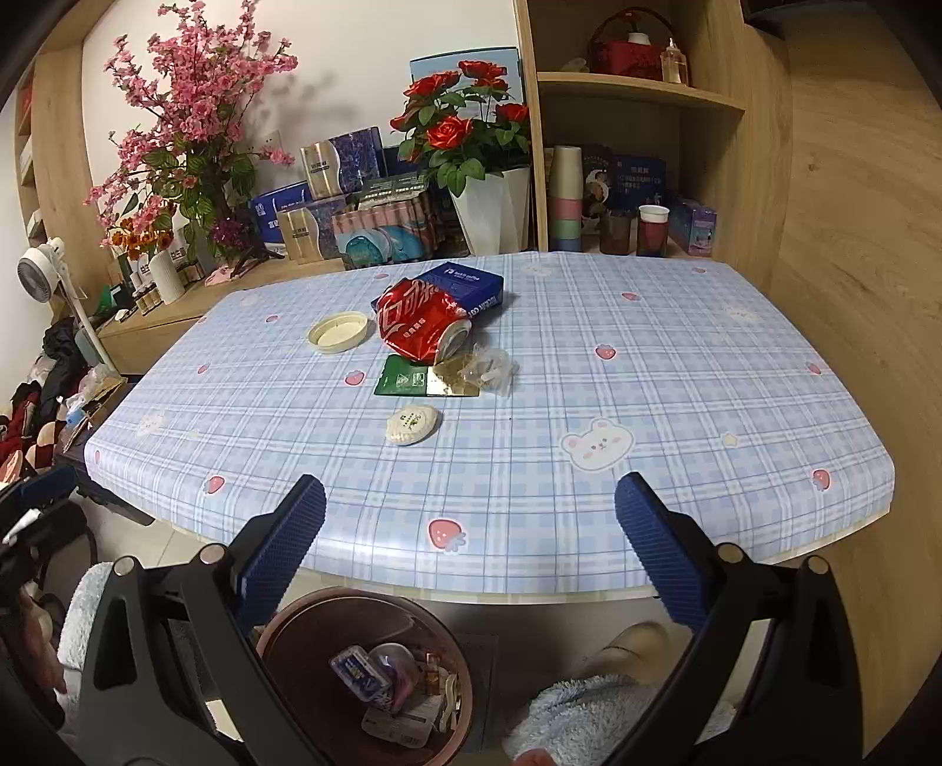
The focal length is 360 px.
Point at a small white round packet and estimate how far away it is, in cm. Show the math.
Location: (413, 425)
Edge pixels: (386, 425), (435, 425)
Size in the image = 435 - 386 = 49 px
Physical size ≈ 4.7 cm
Distance from the camera = focal length * physical size / size in the image = 360 * 4.7 / 49 = 34.5 cm
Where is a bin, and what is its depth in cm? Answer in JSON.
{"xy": [283, 631], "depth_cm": 31.8}
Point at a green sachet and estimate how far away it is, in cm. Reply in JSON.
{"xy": [404, 377], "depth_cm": 38.2}
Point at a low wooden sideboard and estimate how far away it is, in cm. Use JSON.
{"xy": [177, 307], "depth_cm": 93.2}
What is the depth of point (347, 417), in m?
0.369
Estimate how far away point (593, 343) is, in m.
0.425
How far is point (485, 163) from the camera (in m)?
0.577
